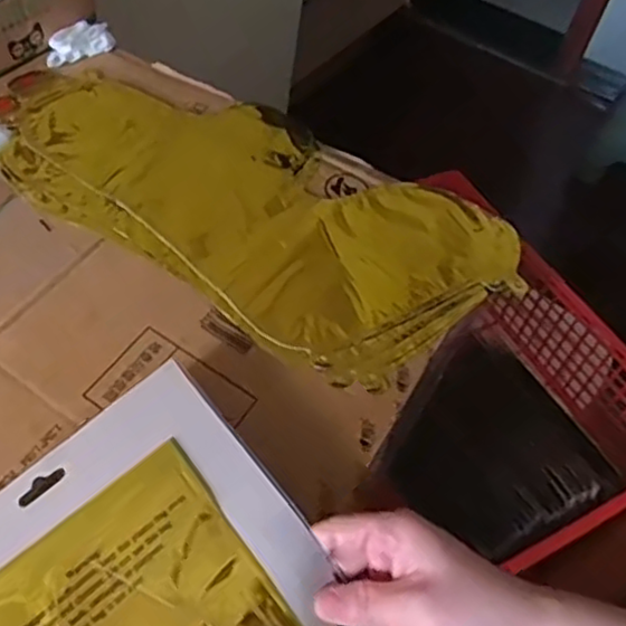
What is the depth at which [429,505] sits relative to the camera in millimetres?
732

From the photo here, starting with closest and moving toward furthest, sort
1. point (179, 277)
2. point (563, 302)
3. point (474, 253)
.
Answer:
point (179, 277) → point (474, 253) → point (563, 302)

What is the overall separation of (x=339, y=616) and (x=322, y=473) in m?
0.095

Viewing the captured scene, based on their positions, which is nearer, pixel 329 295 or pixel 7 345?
pixel 7 345

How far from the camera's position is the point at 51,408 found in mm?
453

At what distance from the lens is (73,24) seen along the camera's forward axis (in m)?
0.682

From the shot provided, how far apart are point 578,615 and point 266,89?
53.75 inches

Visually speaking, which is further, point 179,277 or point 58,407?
point 179,277

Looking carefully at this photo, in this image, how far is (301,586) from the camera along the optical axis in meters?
0.391

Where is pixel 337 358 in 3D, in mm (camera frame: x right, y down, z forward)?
(15, 29, 507)

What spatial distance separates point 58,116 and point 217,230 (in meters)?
0.193

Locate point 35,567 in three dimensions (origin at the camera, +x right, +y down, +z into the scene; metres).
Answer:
(-0.141, 0.126, 0.379)

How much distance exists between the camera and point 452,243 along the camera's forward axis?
0.581 metres

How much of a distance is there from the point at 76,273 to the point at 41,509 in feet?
0.577

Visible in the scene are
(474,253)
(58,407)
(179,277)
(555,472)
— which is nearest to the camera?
(58,407)

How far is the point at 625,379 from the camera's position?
0.921 m

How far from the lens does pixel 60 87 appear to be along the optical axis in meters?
0.629

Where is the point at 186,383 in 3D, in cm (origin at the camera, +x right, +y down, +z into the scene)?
(-7.4, 3.9, 42.3)

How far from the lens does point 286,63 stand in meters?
1.516

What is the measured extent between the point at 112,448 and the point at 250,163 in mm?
274

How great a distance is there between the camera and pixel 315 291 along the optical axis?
52.3 cm

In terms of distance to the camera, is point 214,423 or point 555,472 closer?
point 214,423

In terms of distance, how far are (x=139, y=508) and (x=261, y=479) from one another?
0.066m
